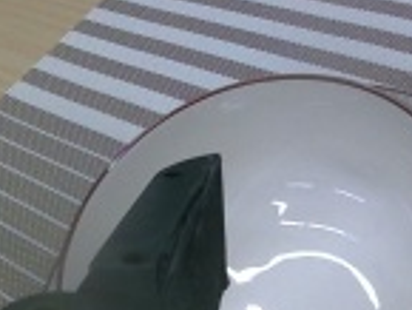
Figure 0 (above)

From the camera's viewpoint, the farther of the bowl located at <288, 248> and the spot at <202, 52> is the spot at <202, 52>.
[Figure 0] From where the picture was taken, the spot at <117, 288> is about seven centimetres away.
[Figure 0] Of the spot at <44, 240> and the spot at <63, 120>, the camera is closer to the spot at <44, 240>.
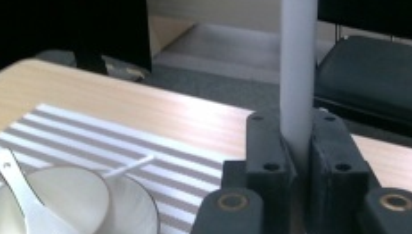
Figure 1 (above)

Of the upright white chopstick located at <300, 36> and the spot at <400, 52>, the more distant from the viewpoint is the spot at <400, 52>.
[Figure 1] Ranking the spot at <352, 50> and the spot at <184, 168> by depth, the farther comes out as the spot at <352, 50>.
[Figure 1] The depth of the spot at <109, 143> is fifty-two centimetres.
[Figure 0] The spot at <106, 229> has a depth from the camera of twenty centimetres.
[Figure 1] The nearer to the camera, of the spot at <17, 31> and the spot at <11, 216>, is the spot at <11, 216>.
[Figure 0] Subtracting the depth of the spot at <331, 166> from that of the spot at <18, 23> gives twenty-two centimetres.
